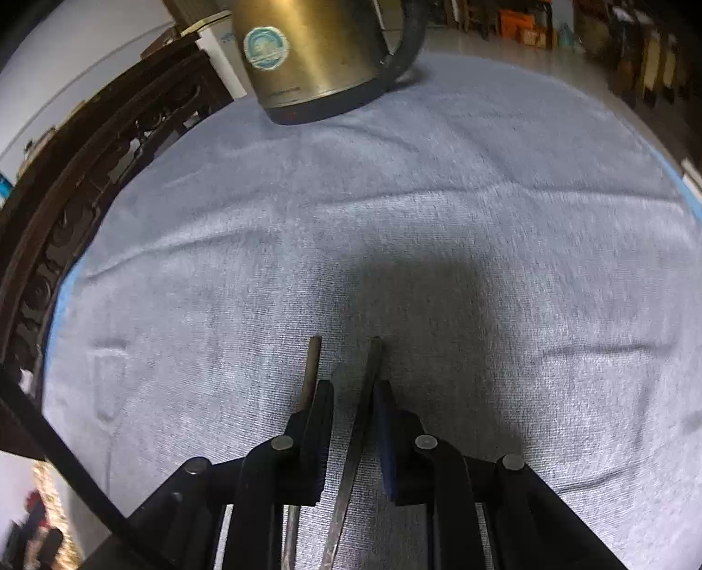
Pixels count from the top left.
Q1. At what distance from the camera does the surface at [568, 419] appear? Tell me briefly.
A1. It's about 8.9 centimetres away.

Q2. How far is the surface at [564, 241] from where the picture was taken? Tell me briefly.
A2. Its depth is about 13.0 centimetres.

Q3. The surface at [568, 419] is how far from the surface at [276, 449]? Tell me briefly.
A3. Around 12.2 centimetres, point to point.

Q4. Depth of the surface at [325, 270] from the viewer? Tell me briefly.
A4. 15.9 centimetres, roughly.

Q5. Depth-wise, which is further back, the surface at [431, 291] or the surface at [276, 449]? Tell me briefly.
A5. The surface at [431, 291] is further.

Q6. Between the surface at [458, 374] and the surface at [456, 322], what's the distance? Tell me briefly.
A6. That's roughly 2.5 centimetres.

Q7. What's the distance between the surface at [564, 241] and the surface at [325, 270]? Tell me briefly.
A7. About 14.2 centimetres.

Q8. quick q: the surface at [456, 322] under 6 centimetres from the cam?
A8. no

